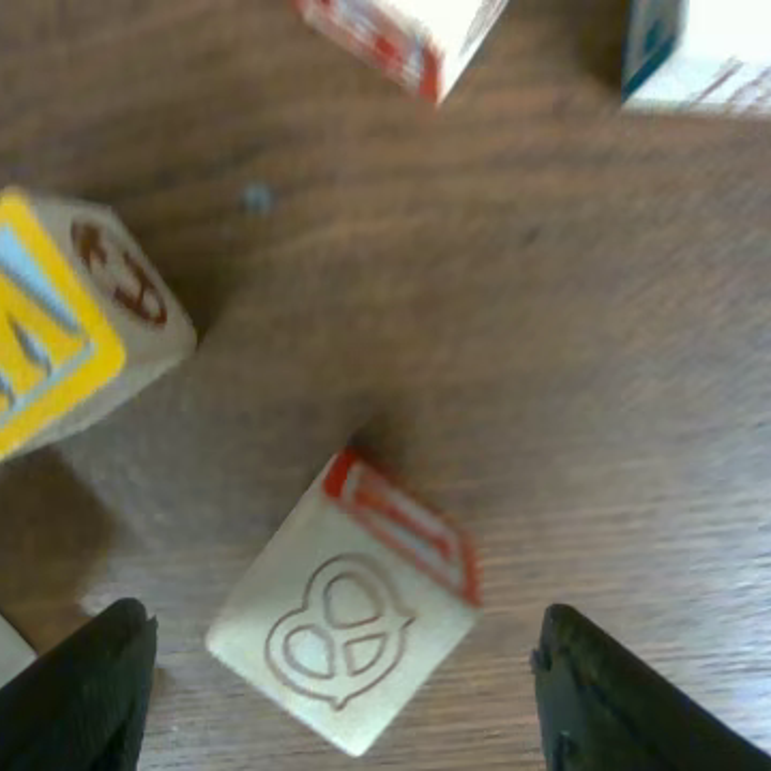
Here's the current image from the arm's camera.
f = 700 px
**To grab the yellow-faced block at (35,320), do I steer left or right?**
Left

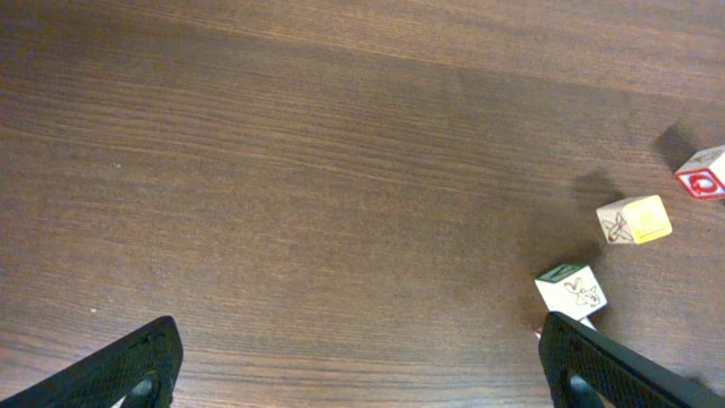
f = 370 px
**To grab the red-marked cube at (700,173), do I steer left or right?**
Right

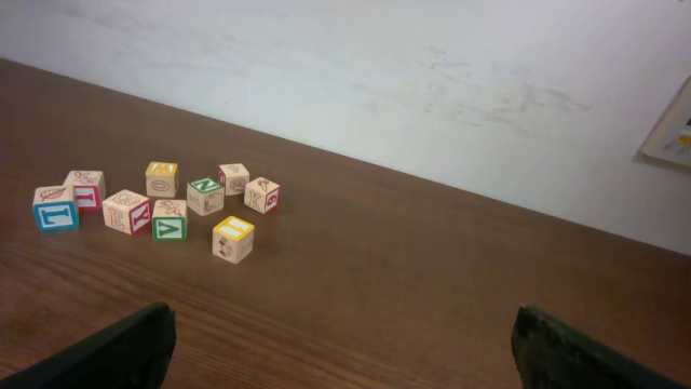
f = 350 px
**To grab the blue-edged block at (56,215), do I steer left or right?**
Left

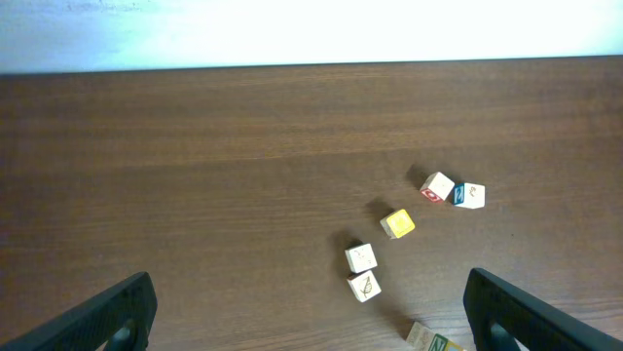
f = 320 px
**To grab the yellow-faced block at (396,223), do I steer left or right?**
Right

